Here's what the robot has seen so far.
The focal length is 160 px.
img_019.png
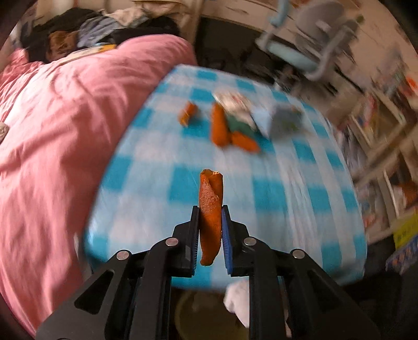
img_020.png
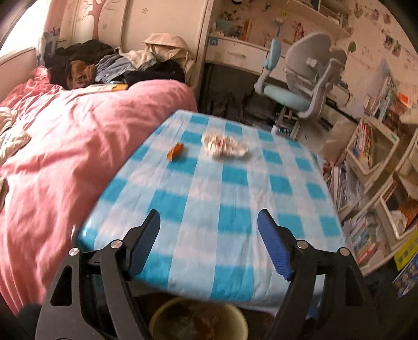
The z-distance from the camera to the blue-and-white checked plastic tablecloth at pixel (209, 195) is 27.9cm.
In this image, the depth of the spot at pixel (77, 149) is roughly 22.9cm.
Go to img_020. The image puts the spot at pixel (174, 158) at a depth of 33.5cm.
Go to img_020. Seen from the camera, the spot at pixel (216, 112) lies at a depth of 134.9cm.
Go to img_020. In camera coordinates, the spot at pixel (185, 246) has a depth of 19.9cm.
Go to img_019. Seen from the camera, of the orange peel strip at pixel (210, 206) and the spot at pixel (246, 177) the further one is the spot at pixel (246, 177).
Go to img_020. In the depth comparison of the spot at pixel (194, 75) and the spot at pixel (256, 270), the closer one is the spot at pixel (256, 270).
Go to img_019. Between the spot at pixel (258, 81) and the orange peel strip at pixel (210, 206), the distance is 135.7cm.
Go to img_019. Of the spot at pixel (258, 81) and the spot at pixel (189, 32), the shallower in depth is the spot at pixel (189, 32).
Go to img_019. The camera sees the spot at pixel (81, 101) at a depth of 18.3cm.
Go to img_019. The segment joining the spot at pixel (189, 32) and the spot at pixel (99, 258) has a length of 105.5cm.
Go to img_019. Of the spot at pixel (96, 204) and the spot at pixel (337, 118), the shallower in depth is the spot at pixel (96, 204).
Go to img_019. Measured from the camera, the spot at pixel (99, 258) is 12.5cm away.
